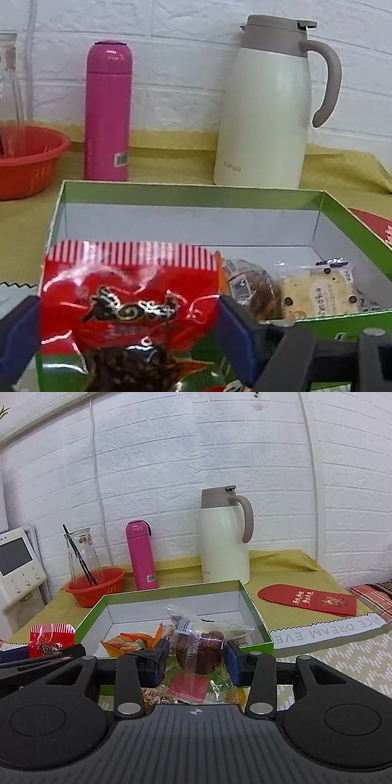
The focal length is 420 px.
Q: How far into the scene is the red snack packet at (130, 328), counting from the camera?
A: 13.4 centimetres
Q: How far into the scene is the biscuit pack at (316, 291), counting from the camera?
A: 29.7 centimetres
Q: How far into the scene is the surface at (379, 309), counting from the camera?
A: 32.7 centimetres
Q: How far into the scene is the green box at (372, 240), counting from the camera?
A: 35.4 centimetres
Q: How far into the scene is the surface at (124, 100), counting from the camera?
A: 54.1 centimetres
Q: How far into the scene is the surface at (387, 367), counting from the camera?
A: 8.5 centimetres
